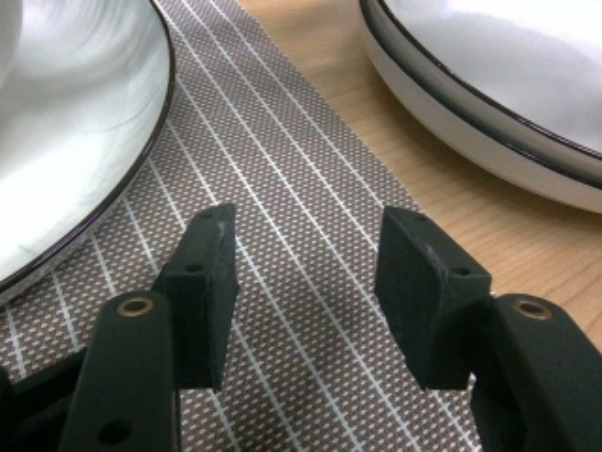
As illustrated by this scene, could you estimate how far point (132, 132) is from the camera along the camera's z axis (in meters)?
0.116

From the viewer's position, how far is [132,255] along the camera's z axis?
4.54 inches

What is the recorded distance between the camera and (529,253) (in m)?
0.143

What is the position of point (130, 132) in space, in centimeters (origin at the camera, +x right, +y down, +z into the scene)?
(-5.1, -2.8, 11.8)

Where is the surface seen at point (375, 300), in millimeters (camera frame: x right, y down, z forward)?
(21, 22, 122)

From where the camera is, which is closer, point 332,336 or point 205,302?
point 205,302

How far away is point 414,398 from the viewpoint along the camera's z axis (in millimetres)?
108

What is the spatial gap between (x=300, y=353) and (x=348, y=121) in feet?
0.318

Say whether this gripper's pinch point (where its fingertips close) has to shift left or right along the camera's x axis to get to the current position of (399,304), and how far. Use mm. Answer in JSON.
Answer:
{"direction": "right", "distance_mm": 20}

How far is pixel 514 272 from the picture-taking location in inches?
5.41

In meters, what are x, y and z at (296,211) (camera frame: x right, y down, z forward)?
(-0.002, -0.005, 0.135)

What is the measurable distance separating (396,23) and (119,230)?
0.351 ft

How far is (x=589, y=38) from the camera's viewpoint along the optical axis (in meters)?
0.214

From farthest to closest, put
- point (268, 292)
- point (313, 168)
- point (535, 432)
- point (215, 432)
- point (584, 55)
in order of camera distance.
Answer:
point (584, 55)
point (313, 168)
point (268, 292)
point (215, 432)
point (535, 432)

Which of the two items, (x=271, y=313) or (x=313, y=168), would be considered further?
(x=313, y=168)

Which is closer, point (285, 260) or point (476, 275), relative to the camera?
point (476, 275)

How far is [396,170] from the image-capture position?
15.5cm

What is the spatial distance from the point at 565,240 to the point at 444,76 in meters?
0.076

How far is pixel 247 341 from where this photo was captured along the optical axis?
0.108 meters

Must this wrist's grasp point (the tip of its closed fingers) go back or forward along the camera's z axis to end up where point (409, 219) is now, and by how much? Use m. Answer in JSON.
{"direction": "back", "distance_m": 0.026}

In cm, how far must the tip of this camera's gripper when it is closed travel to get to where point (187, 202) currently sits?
4.4

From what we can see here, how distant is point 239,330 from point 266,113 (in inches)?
3.45

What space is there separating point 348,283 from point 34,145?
0.107m

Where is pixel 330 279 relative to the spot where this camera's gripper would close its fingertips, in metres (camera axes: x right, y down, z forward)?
(0.007, 0.008, 0.009)

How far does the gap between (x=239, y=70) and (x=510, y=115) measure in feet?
0.352

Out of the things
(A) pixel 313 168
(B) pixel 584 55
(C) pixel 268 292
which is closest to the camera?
(C) pixel 268 292

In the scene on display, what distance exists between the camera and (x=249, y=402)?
0.099 metres
